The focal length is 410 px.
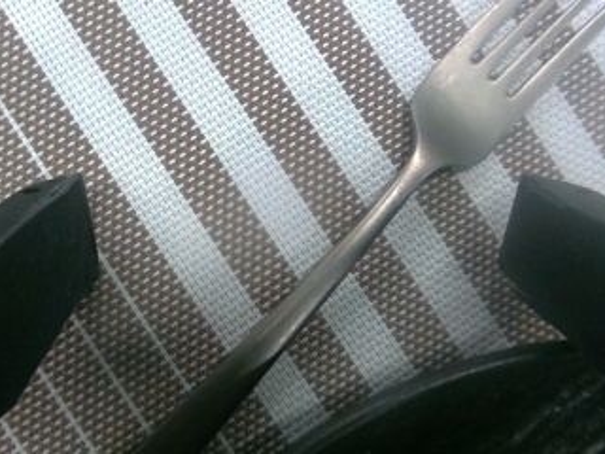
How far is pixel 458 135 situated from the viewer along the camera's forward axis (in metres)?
0.10

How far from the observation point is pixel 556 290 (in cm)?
7.5

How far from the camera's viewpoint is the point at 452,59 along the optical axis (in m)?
0.10

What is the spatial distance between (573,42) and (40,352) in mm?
133

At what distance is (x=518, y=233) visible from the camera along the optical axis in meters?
0.08

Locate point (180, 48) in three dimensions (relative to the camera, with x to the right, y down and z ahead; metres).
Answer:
(-0.028, -0.042, 0.093)

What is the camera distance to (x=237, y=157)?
9.4 cm

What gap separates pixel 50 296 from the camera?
0.214ft

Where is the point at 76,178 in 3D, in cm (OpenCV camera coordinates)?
(-4.2, -0.9, 7.3)

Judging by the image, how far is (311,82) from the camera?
97 millimetres

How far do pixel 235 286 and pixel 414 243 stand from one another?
0.142 feet

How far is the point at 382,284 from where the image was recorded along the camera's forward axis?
0.10 meters

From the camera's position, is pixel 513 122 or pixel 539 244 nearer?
pixel 539 244

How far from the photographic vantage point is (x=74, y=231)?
7.2 cm

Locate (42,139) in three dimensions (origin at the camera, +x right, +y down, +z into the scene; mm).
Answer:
(-59, -20, 89)

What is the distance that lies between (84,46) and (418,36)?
3.11 inches

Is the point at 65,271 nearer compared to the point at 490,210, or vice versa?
the point at 65,271

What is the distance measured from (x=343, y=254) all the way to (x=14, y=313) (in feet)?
0.21

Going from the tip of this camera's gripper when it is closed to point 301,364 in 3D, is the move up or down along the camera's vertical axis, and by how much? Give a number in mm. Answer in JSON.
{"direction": "down", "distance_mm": 36}

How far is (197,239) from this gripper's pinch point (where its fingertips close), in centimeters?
2.7

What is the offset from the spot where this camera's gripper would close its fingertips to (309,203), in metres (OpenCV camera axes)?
(0.005, -0.001, -0.012)

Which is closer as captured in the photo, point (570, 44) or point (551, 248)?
point (551, 248)

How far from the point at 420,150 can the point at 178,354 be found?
0.07 metres

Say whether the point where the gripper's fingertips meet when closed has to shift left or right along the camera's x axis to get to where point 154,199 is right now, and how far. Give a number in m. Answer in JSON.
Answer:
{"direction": "left", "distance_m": 0.031}

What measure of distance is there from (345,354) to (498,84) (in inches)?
2.89
